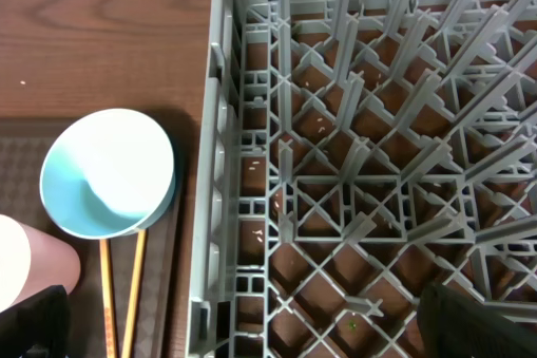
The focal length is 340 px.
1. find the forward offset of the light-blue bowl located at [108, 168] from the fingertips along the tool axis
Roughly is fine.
Close to 24 cm.
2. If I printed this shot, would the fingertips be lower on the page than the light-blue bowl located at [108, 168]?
Yes.
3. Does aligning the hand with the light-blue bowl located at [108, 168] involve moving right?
no
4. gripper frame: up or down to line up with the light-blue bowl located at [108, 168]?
Move down.
